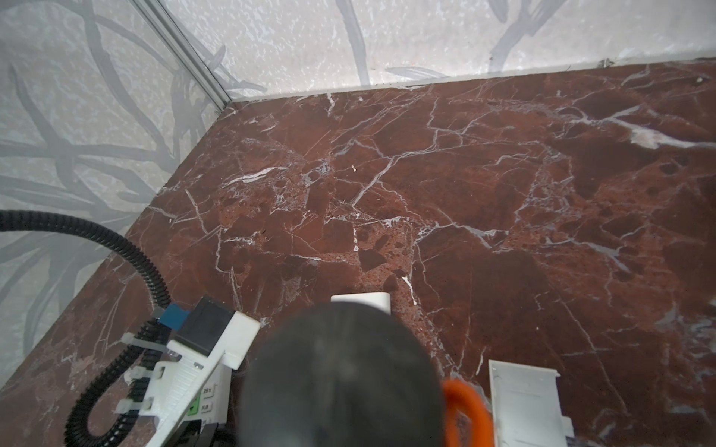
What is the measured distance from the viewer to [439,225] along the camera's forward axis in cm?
25.0

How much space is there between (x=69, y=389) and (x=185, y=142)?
18.33 inches

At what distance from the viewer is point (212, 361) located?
16.1cm

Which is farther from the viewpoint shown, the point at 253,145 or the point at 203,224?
the point at 253,145

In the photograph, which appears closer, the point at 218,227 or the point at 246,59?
the point at 218,227

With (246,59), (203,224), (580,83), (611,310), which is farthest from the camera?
(246,59)

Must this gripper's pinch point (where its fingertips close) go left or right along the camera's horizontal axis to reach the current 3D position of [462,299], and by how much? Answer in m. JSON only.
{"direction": "right", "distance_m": 0.096}

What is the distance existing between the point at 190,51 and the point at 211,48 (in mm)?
55

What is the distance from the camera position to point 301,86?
516 millimetres

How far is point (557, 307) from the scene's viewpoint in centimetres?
18.5

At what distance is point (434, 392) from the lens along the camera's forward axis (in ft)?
0.216

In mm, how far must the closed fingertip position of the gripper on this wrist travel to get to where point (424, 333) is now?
133

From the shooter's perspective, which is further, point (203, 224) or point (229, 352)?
point (203, 224)

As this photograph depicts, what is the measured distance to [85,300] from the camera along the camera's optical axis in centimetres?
39.2

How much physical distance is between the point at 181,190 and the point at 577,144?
566mm

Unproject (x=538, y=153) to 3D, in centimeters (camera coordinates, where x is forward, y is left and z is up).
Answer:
(25.2, -19.0, 6.7)

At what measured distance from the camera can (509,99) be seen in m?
0.300

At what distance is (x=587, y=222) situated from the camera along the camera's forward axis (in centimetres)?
20.7

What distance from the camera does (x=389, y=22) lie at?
1.193 feet

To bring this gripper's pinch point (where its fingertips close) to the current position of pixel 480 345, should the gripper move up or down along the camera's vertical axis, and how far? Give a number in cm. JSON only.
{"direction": "down", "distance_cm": 3.4}

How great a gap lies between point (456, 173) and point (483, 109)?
9.9 centimetres

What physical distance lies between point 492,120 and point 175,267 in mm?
451

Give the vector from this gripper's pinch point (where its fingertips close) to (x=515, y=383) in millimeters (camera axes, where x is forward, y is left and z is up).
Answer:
(74, -113, -48)

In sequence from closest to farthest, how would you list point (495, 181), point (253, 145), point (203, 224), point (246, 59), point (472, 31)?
1. point (495, 181)
2. point (472, 31)
3. point (203, 224)
4. point (253, 145)
5. point (246, 59)

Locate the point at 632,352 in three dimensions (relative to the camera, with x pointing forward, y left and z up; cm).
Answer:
(16.1, -18.1, -7.6)

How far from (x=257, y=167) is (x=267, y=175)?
1.28 inches

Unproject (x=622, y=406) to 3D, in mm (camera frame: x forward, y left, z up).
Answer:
(151, -164, -101)
